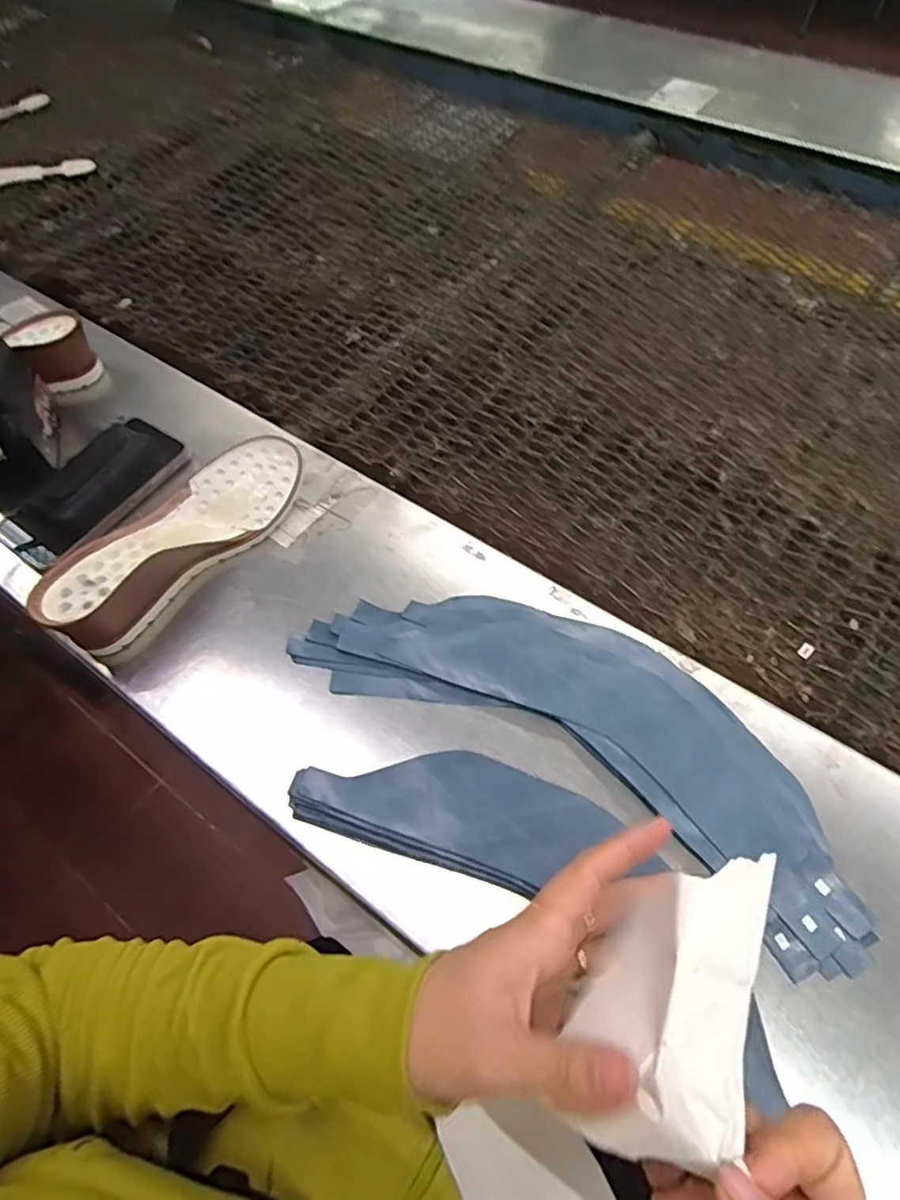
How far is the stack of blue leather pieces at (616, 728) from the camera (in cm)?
43.0
